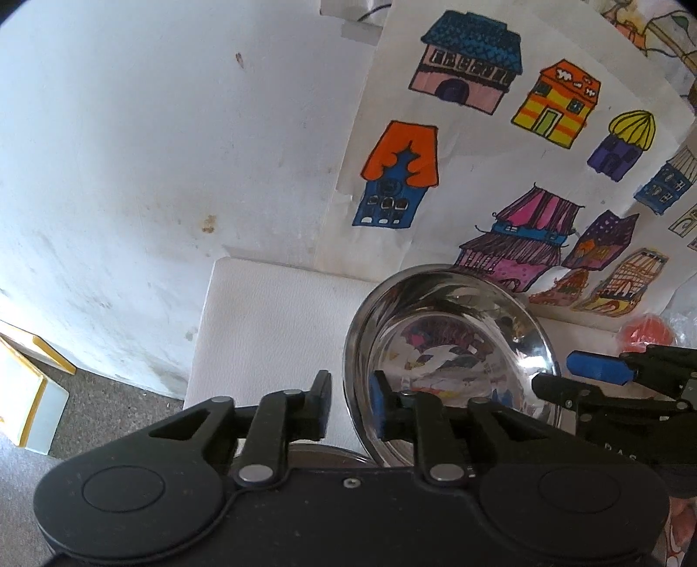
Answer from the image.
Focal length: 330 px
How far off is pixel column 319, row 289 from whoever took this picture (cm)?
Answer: ~23.6 cm
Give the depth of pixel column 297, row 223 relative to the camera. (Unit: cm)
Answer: ~21.0 cm
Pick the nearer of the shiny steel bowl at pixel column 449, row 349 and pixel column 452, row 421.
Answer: pixel column 452, row 421
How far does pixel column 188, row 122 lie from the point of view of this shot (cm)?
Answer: ~14.5 cm
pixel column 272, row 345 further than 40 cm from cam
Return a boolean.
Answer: false
